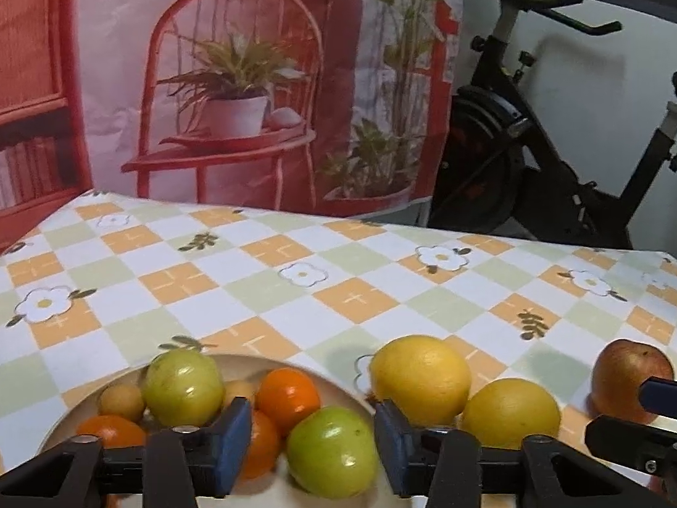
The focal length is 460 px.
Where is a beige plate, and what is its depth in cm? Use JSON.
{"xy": [269, 505], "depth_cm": 22.6}
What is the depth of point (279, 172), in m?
1.030
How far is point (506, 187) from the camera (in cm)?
132.6
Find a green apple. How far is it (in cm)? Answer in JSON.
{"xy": [331, 452], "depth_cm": 21.4}
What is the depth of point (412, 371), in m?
0.263
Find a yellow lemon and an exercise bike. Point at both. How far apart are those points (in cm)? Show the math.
Yellow lemon: at (420, 374), depth ≈ 26.1 cm
Exercise bike: at (485, 184), depth ≈ 137.2 cm
Difference across the image ≈ 64.4 cm
Depth difference = 137.2 − 26.1 = 111.1 cm
Distance = √(difference across the image² + depth difference²) = √(64.4² + 111.1²) = 128.4 cm
